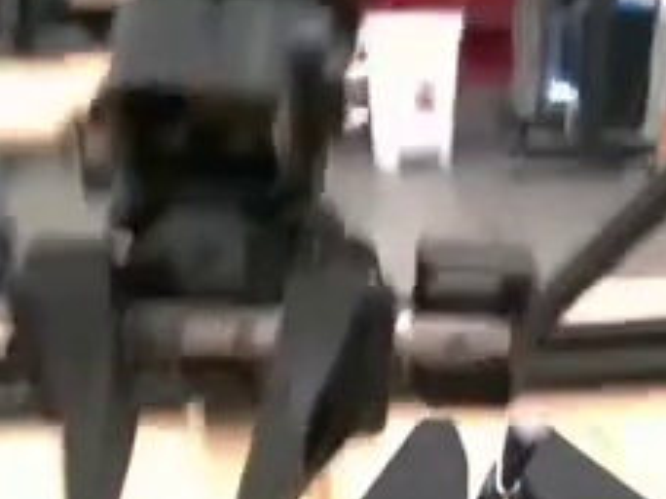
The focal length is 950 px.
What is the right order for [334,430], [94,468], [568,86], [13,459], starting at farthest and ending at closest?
[568,86] → [13,459] → [334,430] → [94,468]

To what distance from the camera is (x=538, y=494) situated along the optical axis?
8.2cm

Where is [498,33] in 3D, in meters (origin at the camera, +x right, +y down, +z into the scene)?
(0.692, -0.894, 3.957)

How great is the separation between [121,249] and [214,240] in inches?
1.09

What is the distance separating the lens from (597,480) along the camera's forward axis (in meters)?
0.085

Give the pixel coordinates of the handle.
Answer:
(512, 459)

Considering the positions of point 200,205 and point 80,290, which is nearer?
point 80,290

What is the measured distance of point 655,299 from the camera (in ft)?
2.489

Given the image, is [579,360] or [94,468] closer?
[94,468]

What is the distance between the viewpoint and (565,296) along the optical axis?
2.071 ft

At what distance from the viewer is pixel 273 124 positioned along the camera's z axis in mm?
253

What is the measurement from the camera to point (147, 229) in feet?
0.886

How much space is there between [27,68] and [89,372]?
215.4cm

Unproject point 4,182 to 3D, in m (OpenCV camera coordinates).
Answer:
(-0.698, -0.140, 2.087)

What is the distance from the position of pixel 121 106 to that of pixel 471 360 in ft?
0.400

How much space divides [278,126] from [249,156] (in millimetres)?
15

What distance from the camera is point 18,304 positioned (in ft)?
0.819

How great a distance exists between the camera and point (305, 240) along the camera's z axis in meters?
0.278
